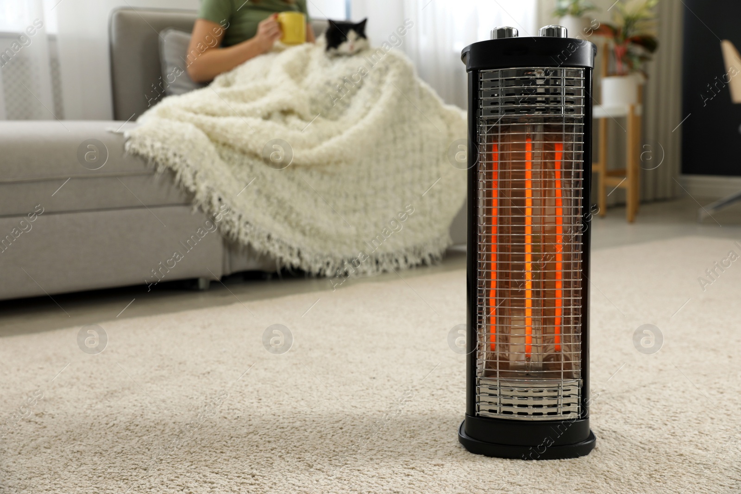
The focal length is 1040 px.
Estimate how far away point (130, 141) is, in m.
2.604
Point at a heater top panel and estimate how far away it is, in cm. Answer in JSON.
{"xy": [529, 53], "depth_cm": 142.5}
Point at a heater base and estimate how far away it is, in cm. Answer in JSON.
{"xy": [526, 449], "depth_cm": 150.0}
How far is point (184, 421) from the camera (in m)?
1.665
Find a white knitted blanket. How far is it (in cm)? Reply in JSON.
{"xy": [316, 159], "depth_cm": 284.0}
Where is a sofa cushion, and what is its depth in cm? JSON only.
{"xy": [176, 62], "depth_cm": 336.2}
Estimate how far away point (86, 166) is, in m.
2.526
